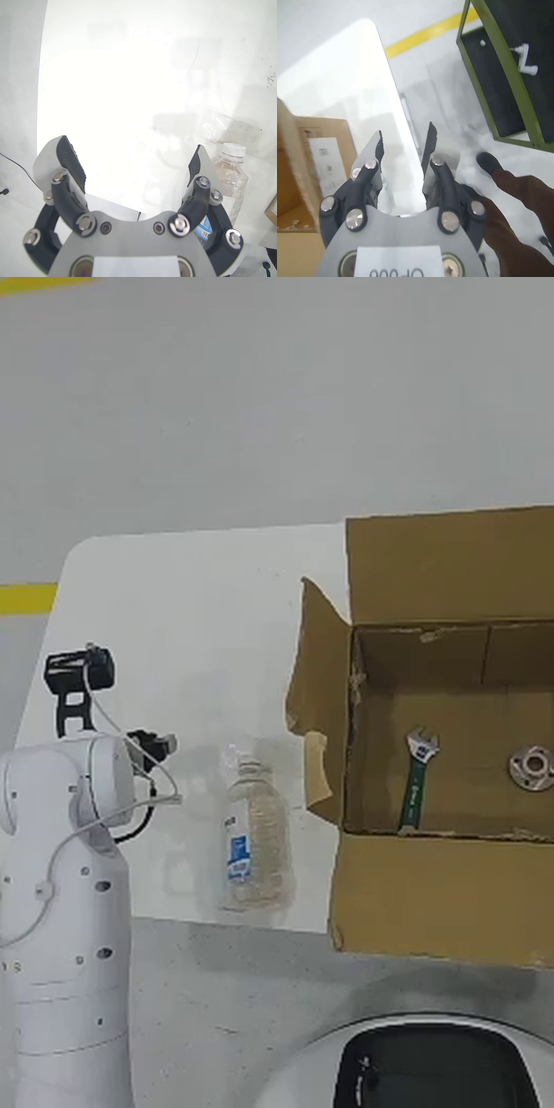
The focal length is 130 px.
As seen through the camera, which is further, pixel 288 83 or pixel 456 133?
pixel 456 133

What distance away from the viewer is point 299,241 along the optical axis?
0.770ft

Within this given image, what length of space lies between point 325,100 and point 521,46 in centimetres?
68.7

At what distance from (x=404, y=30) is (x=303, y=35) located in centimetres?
102.3

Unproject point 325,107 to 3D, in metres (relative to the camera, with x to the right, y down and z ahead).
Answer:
(-0.289, -0.098, 0.372)

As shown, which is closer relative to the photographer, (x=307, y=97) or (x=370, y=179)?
(x=370, y=179)

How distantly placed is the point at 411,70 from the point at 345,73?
65.8 cm

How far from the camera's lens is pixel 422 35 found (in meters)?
0.863

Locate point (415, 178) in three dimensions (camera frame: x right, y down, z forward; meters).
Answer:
(-0.001, 0.112, 0.352)

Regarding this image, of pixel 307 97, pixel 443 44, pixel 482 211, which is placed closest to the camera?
pixel 482 211

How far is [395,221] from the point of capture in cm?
5.8

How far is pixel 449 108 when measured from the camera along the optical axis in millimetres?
899

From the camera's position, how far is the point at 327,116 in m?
0.373

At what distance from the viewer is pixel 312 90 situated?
37.2 centimetres

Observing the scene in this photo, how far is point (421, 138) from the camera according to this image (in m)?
0.949

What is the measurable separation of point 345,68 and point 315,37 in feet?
3.912

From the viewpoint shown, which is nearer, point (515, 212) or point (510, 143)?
point (510, 143)

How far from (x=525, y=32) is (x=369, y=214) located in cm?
69.1

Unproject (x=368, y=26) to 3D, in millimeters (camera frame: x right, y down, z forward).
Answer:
(-134, -319, 323)

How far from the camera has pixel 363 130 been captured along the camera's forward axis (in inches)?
14.20

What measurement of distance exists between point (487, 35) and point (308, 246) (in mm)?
1155

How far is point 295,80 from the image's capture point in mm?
379

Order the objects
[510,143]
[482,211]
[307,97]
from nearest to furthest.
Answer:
[482,211] < [307,97] < [510,143]
